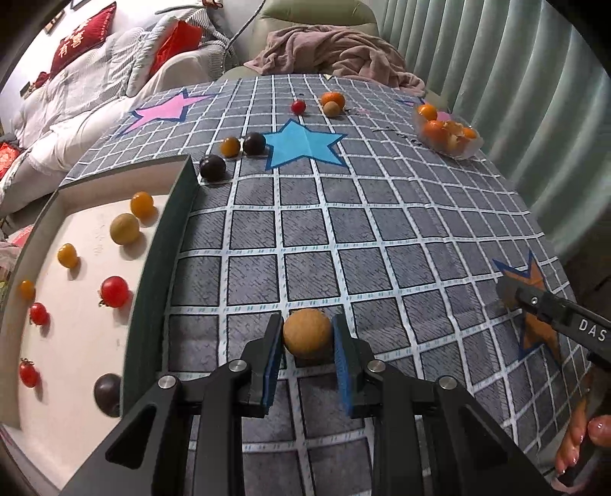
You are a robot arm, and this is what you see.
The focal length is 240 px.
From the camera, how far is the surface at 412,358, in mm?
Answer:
130 millimeters.
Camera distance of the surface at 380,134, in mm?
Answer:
290 millimeters.
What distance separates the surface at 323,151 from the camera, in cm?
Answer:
24.8 centimeters.
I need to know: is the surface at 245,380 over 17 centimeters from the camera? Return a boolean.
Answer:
False
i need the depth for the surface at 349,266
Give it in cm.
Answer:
16.4 centimeters.
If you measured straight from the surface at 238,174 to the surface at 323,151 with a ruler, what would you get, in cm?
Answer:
10.1 centimeters.
